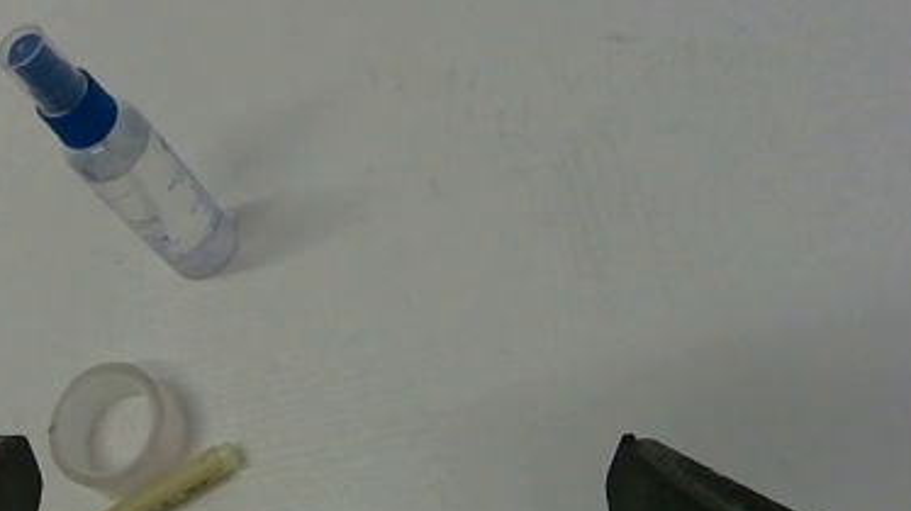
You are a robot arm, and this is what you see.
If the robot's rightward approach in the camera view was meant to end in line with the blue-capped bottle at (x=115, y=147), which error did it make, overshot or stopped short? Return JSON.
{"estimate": "overshot"}
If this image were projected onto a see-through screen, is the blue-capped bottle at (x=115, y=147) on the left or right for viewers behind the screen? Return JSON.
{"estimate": "right"}
